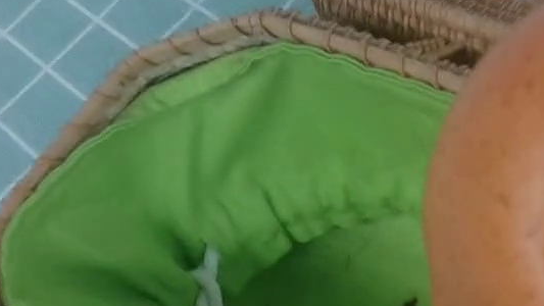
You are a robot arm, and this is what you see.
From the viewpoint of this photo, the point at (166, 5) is 533 mm away.
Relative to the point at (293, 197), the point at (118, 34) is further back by 151 mm.
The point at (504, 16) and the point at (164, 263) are 168 mm apart.
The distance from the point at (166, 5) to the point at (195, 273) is 209 mm.
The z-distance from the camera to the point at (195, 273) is 374 mm.
